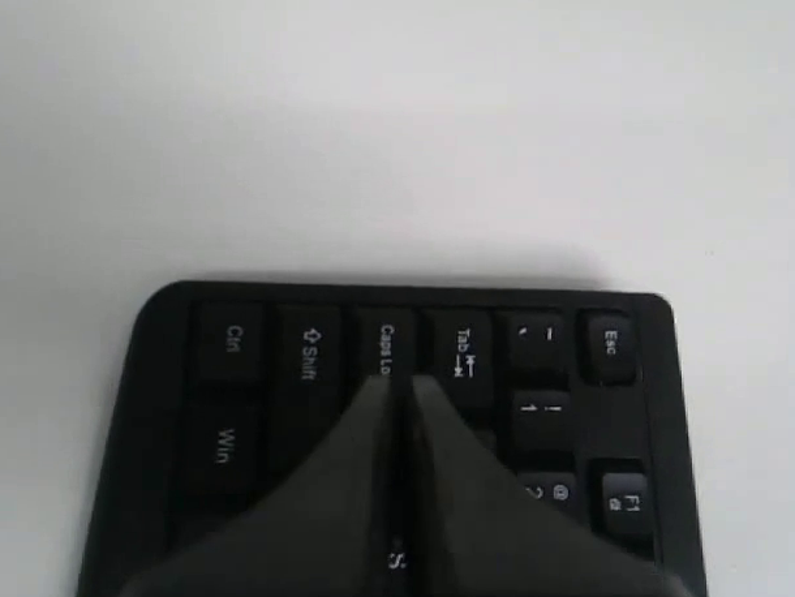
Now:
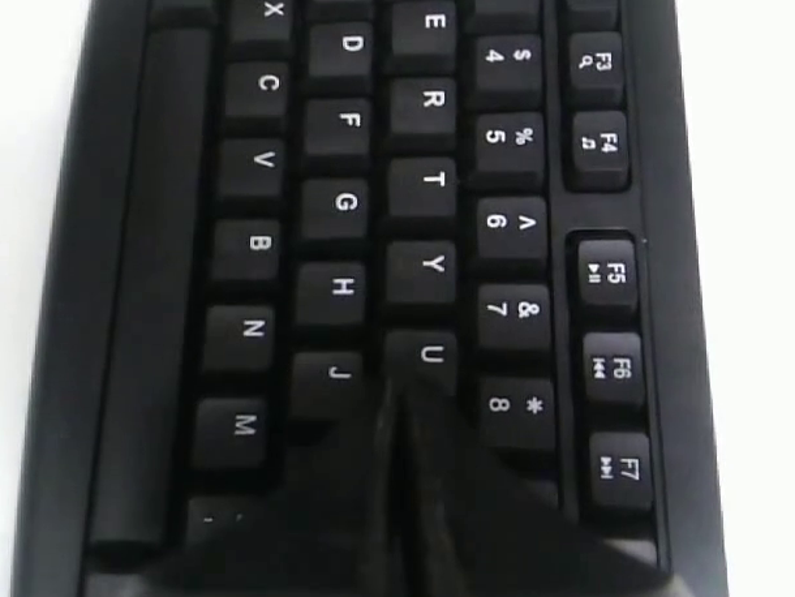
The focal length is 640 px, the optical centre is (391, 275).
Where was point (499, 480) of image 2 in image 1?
on the gripper
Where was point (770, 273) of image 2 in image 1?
out of view
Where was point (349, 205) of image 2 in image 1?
out of view
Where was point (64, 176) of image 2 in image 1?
out of view
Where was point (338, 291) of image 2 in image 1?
out of view
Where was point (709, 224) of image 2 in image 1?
out of view
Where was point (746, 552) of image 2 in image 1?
out of view
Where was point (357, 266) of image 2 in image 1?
out of view
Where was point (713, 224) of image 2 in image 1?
out of view
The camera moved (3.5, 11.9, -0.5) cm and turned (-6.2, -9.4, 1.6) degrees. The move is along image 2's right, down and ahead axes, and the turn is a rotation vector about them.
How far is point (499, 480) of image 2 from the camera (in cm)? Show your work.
In image 1: it moves with the camera, so can't triangulate
Estimated depth: about 7.9 cm
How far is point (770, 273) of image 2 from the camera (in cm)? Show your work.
In image 1: out of view, so can't triangulate
Estimated depth: about 15.4 cm
